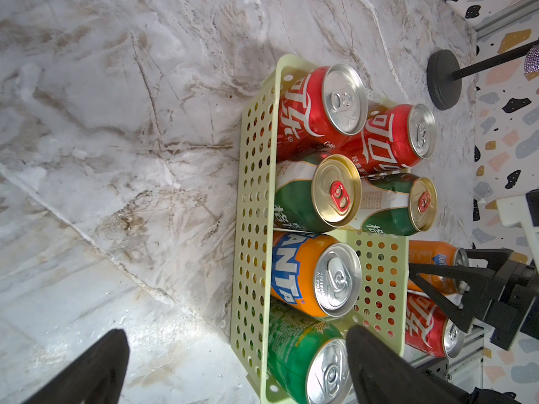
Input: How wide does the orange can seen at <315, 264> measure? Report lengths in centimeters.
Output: 7.2cm.
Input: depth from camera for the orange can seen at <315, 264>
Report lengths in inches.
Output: 6.7in.
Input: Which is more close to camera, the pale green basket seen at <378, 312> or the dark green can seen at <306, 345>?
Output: The dark green can.
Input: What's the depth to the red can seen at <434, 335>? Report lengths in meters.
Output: 0.271m.
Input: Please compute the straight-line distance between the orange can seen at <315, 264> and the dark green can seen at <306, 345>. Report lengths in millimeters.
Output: 61mm.
